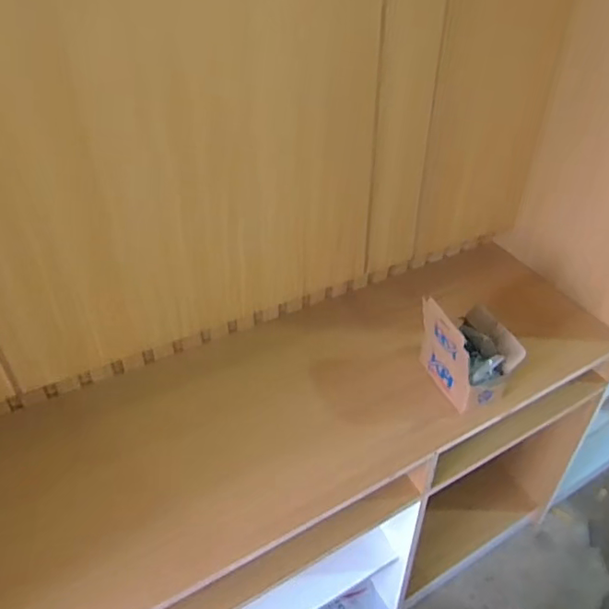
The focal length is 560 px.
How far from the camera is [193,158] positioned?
94.3 cm

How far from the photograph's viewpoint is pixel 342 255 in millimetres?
1261

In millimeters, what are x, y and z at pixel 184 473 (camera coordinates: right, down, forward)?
(-233, 335, 1160)

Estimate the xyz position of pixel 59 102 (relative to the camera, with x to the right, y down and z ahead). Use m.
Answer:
(-0.328, -0.276, 0.804)

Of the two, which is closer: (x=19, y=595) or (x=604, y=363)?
(x=19, y=595)

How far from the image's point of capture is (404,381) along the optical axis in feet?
3.588

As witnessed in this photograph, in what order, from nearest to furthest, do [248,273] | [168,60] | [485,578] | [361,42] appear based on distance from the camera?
[168,60]
[361,42]
[248,273]
[485,578]

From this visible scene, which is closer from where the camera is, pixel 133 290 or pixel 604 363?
pixel 133 290

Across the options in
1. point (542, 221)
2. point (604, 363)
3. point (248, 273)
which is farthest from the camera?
point (542, 221)

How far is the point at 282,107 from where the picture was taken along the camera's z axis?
955 mm

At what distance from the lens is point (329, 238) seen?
119.8cm

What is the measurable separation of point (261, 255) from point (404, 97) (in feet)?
1.365

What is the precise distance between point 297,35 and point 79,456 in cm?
88.9

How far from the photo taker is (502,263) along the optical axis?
1.556m

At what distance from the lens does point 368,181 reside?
114.9 cm

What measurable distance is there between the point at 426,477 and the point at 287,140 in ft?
2.290

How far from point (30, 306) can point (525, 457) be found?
1.578 m

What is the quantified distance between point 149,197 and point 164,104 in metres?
0.154

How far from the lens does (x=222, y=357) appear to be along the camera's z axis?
1240 millimetres

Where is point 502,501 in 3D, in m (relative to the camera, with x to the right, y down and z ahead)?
(0.700, 0.692, 1.901)

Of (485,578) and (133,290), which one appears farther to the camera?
(485,578)

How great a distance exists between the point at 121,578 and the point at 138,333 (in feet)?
1.435

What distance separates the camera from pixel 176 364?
1232 mm
